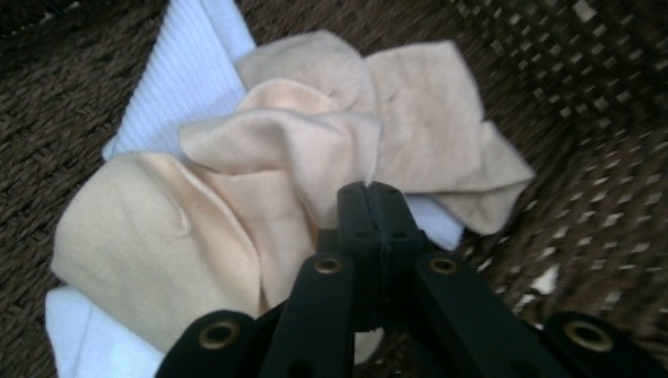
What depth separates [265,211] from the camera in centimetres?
12.1

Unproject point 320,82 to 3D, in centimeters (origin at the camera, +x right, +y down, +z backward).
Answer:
(-0.6, -5.1, -16.2)

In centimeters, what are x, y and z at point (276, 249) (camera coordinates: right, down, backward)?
(-2.1, 2.1, -12.2)

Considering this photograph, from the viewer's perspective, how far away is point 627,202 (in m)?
0.154

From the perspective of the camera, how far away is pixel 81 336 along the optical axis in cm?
13.6

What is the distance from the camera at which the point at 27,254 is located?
0.476 ft

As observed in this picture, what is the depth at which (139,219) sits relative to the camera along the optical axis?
0.386 ft

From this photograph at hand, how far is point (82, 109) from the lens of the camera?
161mm

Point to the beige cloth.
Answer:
(284, 148)

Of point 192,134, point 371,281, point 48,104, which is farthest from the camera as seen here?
point 48,104

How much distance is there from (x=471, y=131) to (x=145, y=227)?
6.24 inches

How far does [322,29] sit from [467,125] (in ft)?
0.334

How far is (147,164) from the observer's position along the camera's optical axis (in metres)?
0.107

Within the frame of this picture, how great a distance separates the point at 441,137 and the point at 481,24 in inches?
4.03

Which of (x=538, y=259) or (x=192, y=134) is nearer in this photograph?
(x=192, y=134)

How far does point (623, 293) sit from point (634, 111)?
0.131m

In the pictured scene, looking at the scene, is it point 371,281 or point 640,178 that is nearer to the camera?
point 371,281

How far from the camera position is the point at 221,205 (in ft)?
0.368
